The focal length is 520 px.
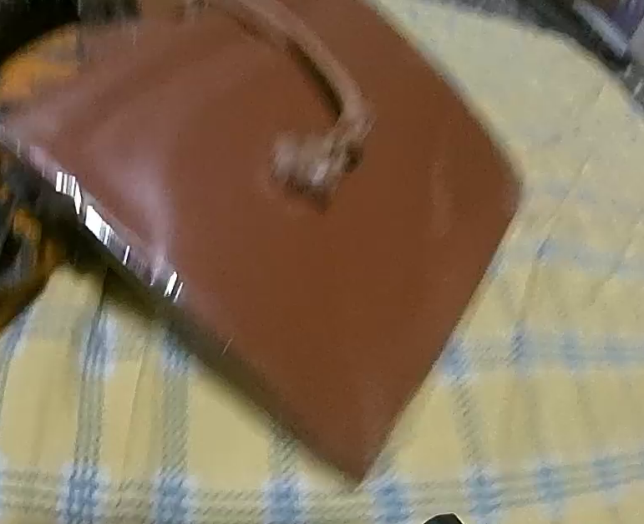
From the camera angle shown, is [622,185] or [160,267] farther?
[622,185]

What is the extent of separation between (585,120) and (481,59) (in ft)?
0.258

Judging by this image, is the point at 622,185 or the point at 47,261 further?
the point at 622,185

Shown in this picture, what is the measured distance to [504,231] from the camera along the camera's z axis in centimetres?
18.4

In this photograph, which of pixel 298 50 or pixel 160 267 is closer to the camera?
pixel 160 267

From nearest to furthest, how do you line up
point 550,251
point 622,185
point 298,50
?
1. point 298,50
2. point 550,251
3. point 622,185

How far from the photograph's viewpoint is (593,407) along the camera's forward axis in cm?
15.4

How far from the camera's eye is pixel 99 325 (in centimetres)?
12.8

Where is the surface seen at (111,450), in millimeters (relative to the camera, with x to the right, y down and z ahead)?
(-49, 44, 107)

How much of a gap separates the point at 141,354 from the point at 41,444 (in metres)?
0.036

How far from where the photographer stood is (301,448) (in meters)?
0.121

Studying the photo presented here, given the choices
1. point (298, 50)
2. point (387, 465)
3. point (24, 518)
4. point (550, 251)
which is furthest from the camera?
point (550, 251)

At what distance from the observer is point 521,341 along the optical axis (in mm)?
163

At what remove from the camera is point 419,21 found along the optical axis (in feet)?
1.117

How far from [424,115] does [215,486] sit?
140 millimetres

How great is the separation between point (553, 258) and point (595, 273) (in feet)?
0.080

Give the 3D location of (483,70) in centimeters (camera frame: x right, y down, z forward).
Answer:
(10.8, -12.5, 30.7)

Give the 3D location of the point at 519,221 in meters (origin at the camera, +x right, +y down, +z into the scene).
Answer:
(0.084, -0.019, 0.206)

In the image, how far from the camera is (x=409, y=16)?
1.126ft

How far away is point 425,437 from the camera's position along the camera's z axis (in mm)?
132

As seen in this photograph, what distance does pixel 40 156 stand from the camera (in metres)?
0.105

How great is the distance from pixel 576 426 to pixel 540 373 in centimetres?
2.1

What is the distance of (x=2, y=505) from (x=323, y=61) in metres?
0.156
